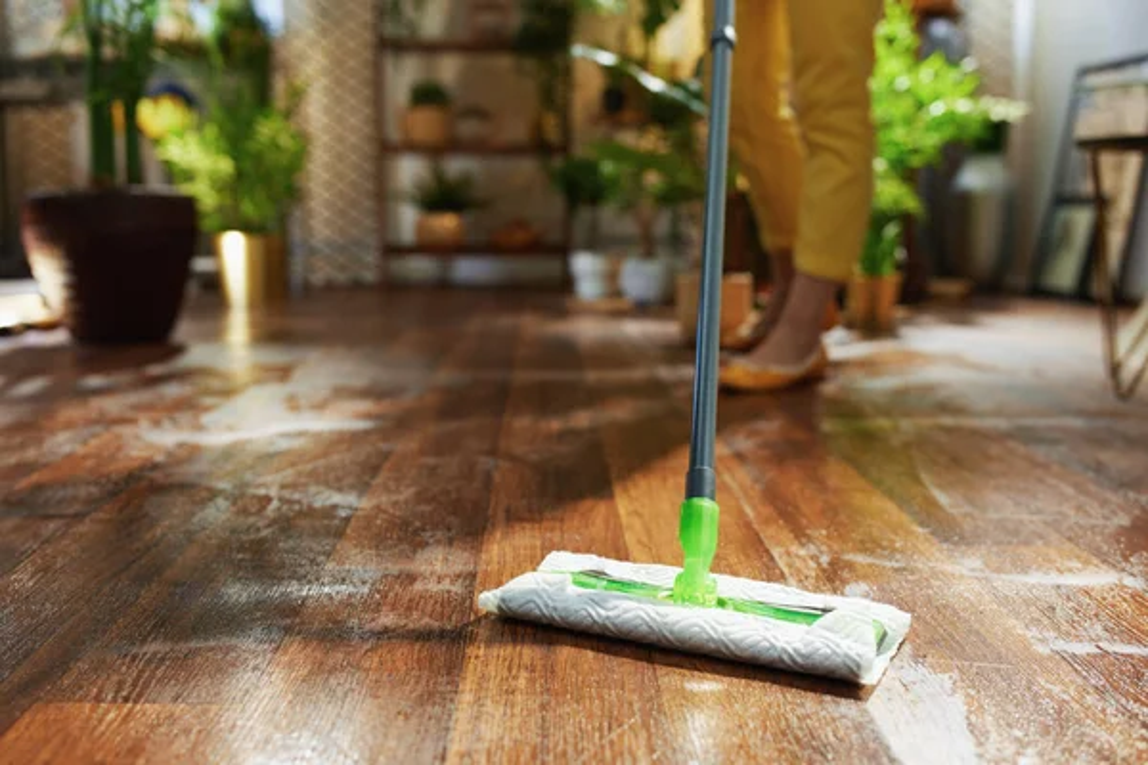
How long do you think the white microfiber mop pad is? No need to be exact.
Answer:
28cm
